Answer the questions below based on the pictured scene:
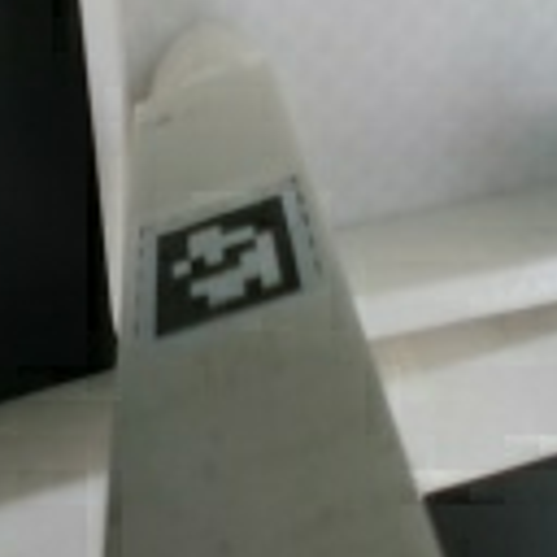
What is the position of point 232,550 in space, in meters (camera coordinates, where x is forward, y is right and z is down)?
(0.069, -0.005, 0.016)

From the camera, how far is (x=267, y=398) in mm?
83

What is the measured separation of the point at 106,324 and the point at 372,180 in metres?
0.07

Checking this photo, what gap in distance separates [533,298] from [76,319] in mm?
118

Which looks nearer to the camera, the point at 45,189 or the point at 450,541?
the point at 45,189

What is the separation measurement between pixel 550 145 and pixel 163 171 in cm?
12.2

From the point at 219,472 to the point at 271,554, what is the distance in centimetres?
1.1

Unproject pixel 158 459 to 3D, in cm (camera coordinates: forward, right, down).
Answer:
(8.0, -1.4, 1.2)

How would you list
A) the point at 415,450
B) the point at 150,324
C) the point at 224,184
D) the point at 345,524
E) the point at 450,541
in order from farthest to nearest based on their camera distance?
the point at 450,541 > the point at 415,450 > the point at 224,184 > the point at 150,324 > the point at 345,524

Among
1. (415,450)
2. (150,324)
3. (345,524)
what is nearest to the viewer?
(345,524)

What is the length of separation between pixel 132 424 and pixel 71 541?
0.09 m

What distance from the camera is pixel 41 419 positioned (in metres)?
0.18

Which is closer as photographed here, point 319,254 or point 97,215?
point 319,254

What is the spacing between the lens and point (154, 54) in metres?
0.17

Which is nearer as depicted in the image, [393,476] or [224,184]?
[393,476]

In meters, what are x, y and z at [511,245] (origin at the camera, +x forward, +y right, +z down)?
(0.177, 0.058, -0.005)

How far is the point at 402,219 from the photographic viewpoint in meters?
0.19

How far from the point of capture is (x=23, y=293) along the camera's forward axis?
0.594 ft

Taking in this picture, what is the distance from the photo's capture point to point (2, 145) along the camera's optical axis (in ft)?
0.56

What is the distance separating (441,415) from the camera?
0.568 feet

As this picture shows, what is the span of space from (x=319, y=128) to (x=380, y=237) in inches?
0.90

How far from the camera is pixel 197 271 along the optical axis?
10.3 centimetres

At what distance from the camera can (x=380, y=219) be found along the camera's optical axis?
187 mm
